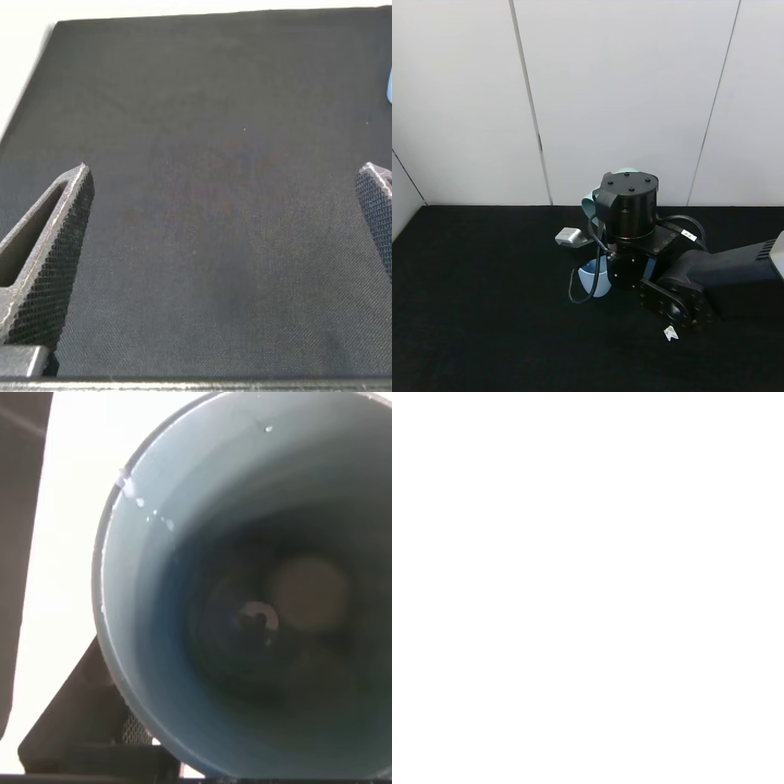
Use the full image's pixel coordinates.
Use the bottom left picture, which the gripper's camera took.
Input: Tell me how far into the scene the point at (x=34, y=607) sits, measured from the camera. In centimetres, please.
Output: 46.8 cm
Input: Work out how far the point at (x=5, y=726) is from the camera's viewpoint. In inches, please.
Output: 23.1 in
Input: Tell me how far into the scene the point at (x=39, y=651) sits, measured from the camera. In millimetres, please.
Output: 516 mm
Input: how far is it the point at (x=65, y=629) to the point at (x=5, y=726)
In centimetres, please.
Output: 22.9 cm
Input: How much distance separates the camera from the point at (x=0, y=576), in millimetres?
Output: 392 mm
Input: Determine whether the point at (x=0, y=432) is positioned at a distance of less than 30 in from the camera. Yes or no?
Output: yes
